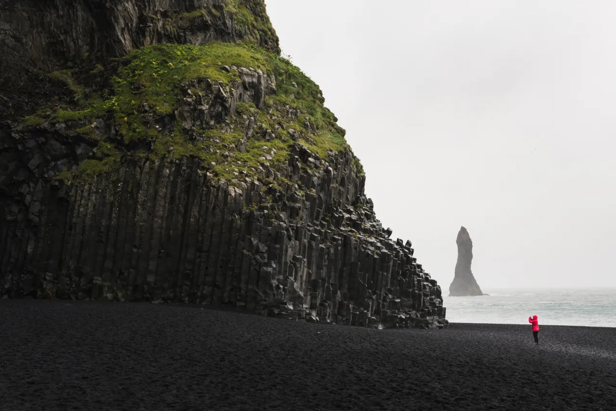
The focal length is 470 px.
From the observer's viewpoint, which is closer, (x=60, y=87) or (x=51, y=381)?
(x=51, y=381)

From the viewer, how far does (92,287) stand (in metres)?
23.1

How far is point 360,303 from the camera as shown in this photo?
29.1 meters

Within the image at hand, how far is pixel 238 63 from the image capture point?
30.2 metres

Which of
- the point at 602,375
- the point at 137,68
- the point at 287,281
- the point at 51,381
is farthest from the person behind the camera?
the point at 137,68

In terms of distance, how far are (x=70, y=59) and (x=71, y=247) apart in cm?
1306

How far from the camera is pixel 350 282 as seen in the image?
2900 centimetres

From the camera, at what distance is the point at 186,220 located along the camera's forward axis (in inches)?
938

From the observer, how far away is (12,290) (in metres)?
23.5

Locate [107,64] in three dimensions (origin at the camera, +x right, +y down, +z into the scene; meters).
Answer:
(-12.43, -8.70, 29.08)

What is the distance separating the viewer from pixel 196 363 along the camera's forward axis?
440 inches

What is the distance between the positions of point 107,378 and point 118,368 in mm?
756

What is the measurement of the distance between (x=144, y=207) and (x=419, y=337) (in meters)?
15.0

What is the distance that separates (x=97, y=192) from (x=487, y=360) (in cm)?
1966

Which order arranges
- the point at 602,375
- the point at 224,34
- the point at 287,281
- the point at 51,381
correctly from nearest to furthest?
1. the point at 51,381
2. the point at 602,375
3. the point at 287,281
4. the point at 224,34

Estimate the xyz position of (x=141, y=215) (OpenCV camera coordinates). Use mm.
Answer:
(-8392, 486, 23719)

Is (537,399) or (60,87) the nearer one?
(537,399)

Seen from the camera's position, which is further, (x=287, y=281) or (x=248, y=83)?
(x=248, y=83)

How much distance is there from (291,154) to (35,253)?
14.6m

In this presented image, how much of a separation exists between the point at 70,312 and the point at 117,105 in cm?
1360

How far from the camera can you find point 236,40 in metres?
35.3

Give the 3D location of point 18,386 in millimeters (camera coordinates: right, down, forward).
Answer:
(-5404, 3363, 8758)

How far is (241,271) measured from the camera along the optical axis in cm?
2308
